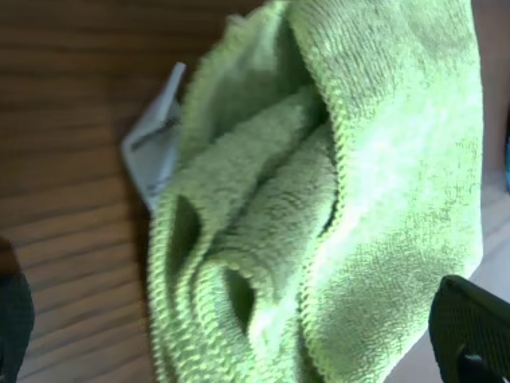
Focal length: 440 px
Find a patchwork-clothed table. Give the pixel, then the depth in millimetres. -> not in the image
Please give the three-axis offset from the jaws to the white label seen at x=153, y=141. Give it in millimetres. Just the number. Use signs: + is left and up and forward. -> (+20, +19, +38)
At which pixel can you see the cloth, and how far away, in millimetres? -> x=359, y=168, 127 mm
